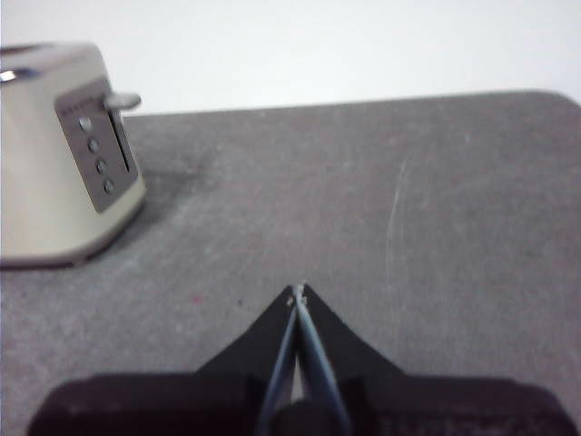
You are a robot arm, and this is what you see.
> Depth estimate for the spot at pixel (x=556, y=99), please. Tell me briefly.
Around 64.9 cm.
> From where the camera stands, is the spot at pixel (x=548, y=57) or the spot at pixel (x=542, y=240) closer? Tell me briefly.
It's the spot at pixel (x=542, y=240).
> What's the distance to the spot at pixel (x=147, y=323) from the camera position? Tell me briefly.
It's about 31.4 cm away.
